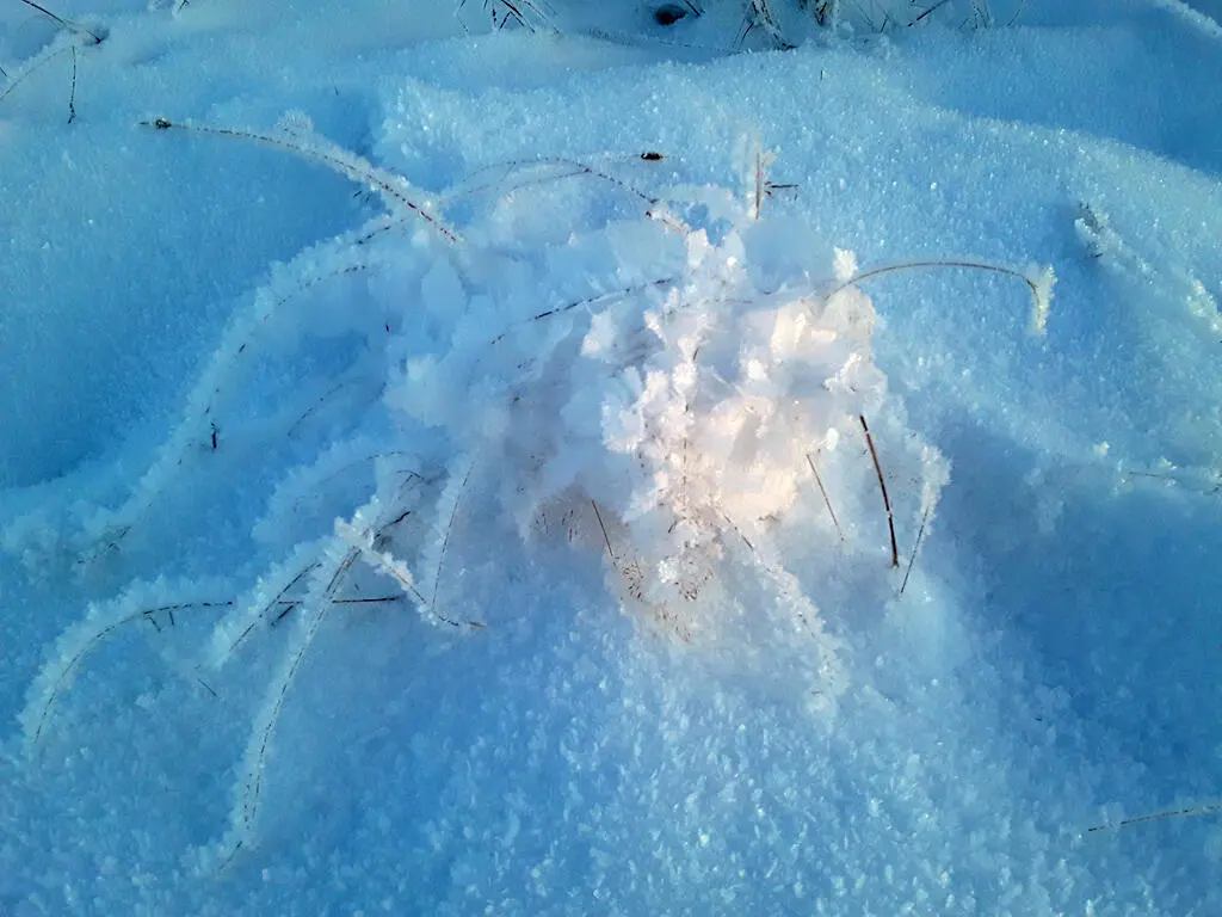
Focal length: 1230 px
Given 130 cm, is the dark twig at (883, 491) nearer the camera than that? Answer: yes
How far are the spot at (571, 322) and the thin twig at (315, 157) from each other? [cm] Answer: I get 17.3 cm.
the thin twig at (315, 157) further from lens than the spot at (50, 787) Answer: yes
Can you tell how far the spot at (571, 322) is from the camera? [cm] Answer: That's 51.7 cm.
